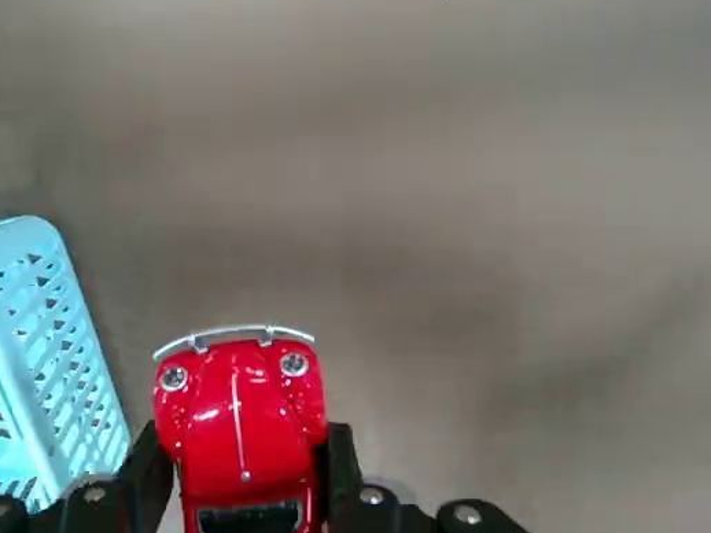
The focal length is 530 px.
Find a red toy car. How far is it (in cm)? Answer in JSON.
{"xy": [240, 419], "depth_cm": 12.7}
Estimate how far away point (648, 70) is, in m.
0.399
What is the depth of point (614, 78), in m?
0.402
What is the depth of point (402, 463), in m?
0.532
